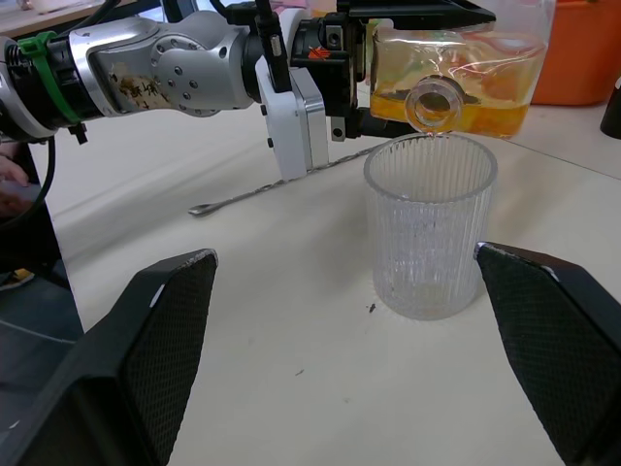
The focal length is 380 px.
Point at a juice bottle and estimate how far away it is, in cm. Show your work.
Pixel: (439, 82)
Edges: (372, 75), (533, 87)
Size in the image = √((533 - 372)² + (87 - 75)²) = 161 px
True size ≈ 8.4 cm
Distance from the camera = focal length × true size / size in the image = 380 × 8.4 / 161 = 19.8 cm
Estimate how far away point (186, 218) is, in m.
0.349
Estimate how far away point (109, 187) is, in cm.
41.3
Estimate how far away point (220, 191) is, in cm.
37.4
